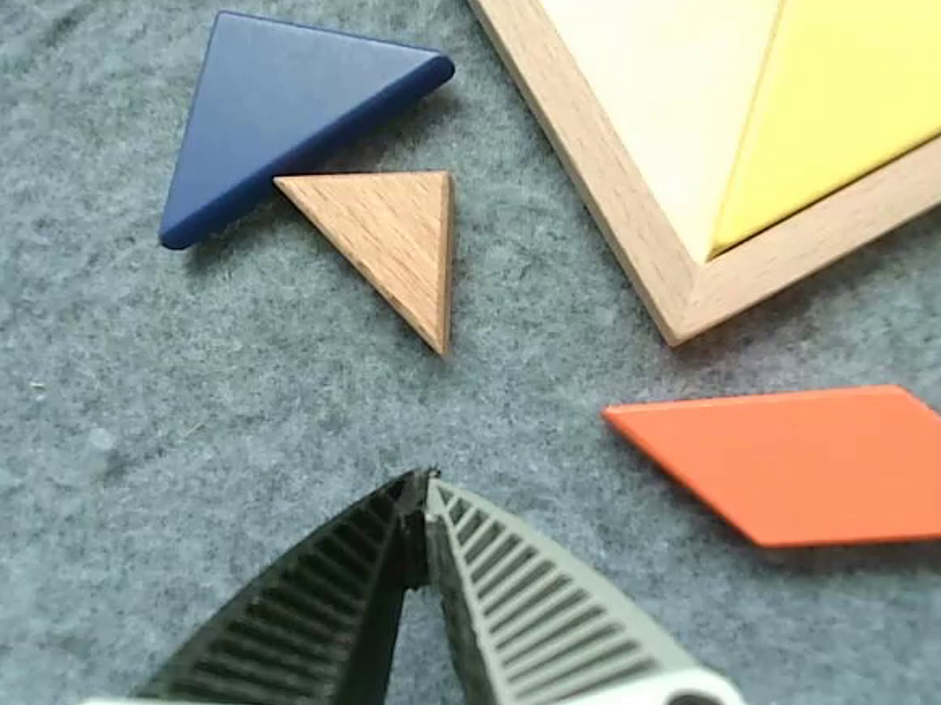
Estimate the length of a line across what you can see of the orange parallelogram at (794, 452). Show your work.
True size ≈ 2.5 cm
Endpoints: (791, 393), (799, 545)
Size in pixels = sqrt((799 - 791)^2 + (545 - 393)^2) = 152 px
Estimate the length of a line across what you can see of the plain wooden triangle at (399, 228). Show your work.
True size ≈ 2.4 cm
Endpoints: (357, 269), (452, 178)
Size in pixels = sqrt((452 - 357)^2 + (269 - 178)^2) = 132 px
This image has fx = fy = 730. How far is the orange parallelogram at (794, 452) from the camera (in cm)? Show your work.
Distance from the camera = focal length * true size / size in pixels = 730 * 2.5 / 152 = 12.0 cm
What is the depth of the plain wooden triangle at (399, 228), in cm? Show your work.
Distance from the camera = focal length * true size / size in pixels = 730 * 2.4 / 132 = 13.3 cm
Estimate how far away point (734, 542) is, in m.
0.129
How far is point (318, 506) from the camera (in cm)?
14.1
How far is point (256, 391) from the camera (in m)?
0.144
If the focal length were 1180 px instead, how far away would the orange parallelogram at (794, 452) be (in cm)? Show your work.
Distance from the camera = focal length * true size / size in pixels = 1180 * 2.5 / 152 = 19.4 cm
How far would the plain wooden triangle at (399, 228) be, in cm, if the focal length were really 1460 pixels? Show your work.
Distance from the camera = focal length * true size / size in pixels = 1460 * 2.4 / 132 = 26.5 cm
